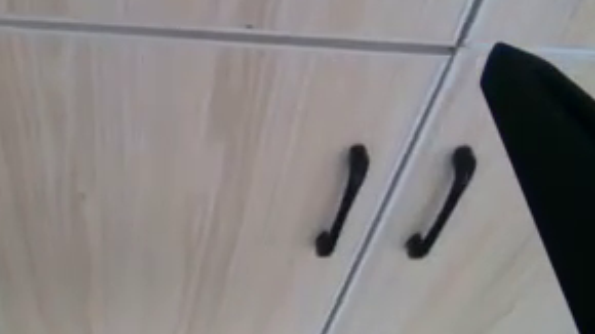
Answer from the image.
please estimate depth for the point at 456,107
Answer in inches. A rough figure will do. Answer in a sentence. I'd estimate 20 inches.
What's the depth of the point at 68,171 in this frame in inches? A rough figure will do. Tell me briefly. Roughly 20 inches.
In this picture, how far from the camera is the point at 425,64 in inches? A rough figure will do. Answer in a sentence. The camera is 18 inches from the point at 425,64.
